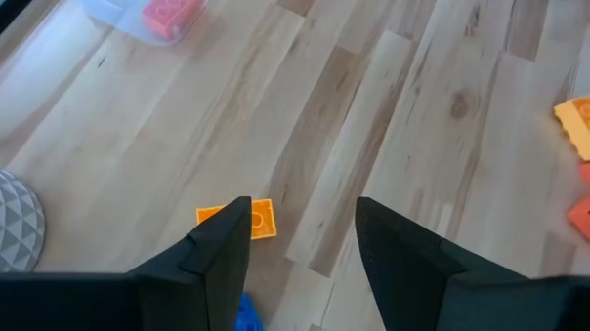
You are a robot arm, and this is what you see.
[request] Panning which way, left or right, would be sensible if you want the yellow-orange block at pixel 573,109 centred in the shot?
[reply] right
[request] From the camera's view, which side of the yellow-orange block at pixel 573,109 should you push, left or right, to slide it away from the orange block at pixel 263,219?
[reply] left
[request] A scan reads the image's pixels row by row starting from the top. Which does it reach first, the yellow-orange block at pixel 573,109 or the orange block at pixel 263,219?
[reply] the yellow-orange block
